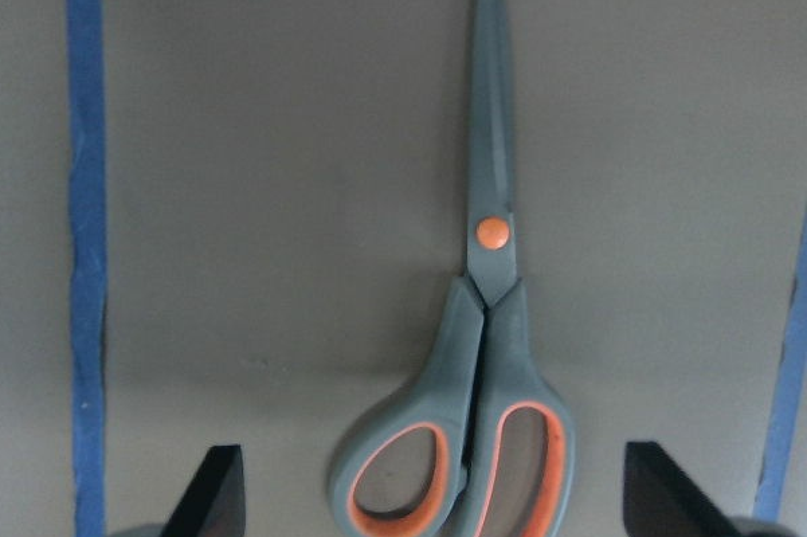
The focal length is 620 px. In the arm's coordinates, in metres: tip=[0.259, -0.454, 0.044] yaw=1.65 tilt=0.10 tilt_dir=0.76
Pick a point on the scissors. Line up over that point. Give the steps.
Scissors: at (485, 353)
Going straight down, the gripper lands at: (411, 392)
Gap right in the image ~ 0.024 m
Gap up in the image ~ 0.012 m
Image right, in the arm's axes = (cos(yaw), sin(yaw)) = (cos(1.65), sin(1.65)) = (-0.079, 0.997)
Image up, in the arm's axes = (-sin(yaw), cos(yaw)) = (-0.997, -0.079)
Move = gap right * image right + gap up * image up = 0.024 * (-0.079, 0.997) + 0.012 * (-0.997, -0.079) = (-0.014, 0.023) m
Target = tip + move = (0.259, -0.454) + (-0.014, 0.023) = (0.245, -0.431) m
Distance to move = sqrt((-0.014)**2 + 0.023**2) = 0.027 m
Already lined up (within 0.02 m)? 0.027 >= 0.02, so no
